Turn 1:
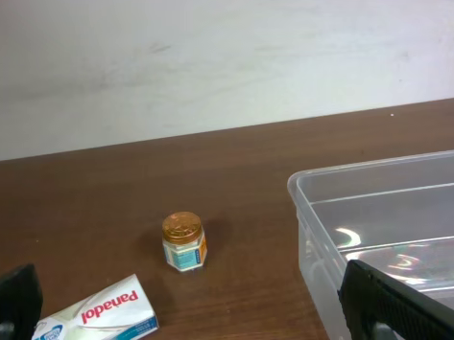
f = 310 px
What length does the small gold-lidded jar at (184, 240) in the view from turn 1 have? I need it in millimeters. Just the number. 60
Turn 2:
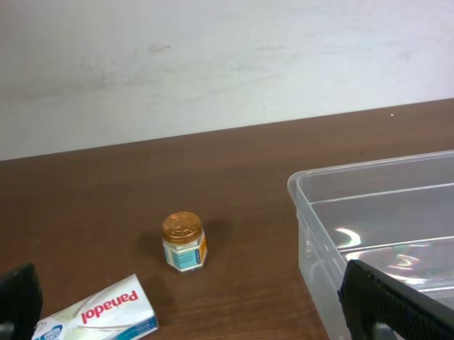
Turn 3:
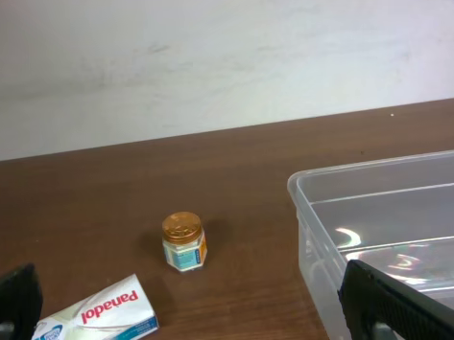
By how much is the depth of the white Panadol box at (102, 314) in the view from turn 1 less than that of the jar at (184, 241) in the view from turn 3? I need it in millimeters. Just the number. 46
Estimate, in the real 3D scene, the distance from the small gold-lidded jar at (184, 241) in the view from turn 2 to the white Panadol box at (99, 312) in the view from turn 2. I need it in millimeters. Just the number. 97
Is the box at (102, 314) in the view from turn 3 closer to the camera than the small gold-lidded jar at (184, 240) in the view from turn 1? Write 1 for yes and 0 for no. 1
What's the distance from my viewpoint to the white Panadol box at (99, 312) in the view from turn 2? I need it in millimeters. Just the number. 260
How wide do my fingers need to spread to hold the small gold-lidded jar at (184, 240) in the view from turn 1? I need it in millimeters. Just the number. 42
